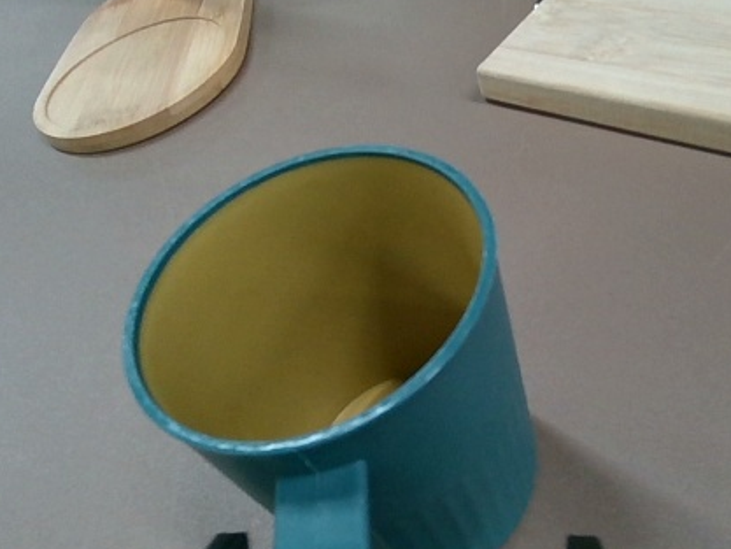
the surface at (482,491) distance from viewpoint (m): 0.156
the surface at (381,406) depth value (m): 0.118
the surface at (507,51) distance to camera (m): 0.330
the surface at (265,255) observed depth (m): 0.188
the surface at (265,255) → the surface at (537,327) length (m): 0.103
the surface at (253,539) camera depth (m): 0.218
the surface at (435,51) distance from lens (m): 0.383
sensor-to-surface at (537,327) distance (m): 0.237
